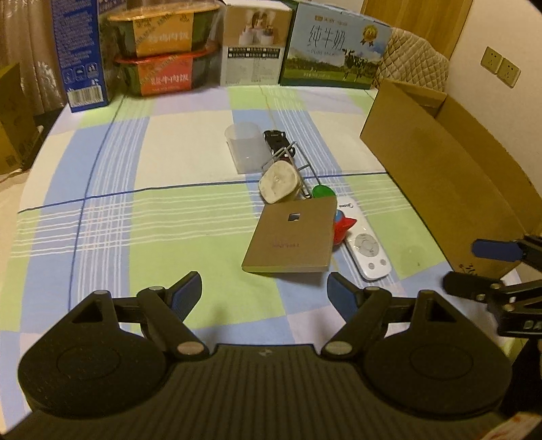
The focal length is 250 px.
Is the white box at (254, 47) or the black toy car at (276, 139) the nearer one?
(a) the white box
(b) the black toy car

b

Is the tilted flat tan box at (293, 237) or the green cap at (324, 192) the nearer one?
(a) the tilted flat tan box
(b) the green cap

a

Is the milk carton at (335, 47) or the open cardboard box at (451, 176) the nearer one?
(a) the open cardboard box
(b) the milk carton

a

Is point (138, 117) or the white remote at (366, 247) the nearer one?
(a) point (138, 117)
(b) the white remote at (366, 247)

b

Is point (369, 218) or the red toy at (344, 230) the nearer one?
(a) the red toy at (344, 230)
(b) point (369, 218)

a

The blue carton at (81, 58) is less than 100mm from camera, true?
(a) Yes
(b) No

b

